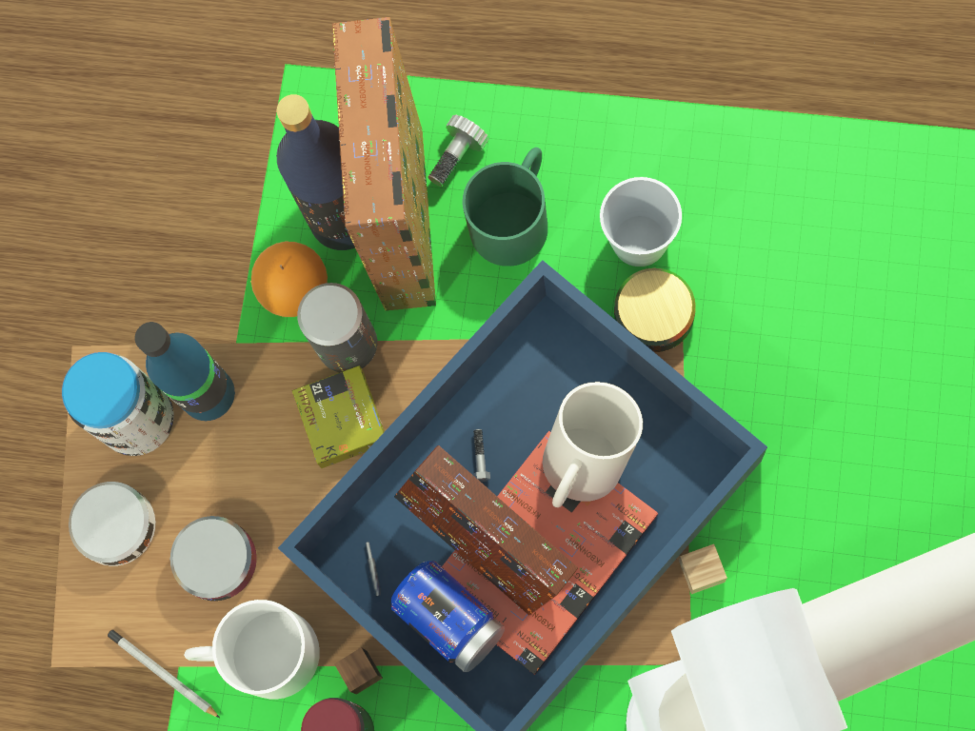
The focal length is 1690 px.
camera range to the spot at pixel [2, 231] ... 9.2 feet
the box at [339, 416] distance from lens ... 5.8 feet
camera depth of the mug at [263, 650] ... 5.7 feet
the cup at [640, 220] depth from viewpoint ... 6.0 feet
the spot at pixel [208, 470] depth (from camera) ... 5.9 feet
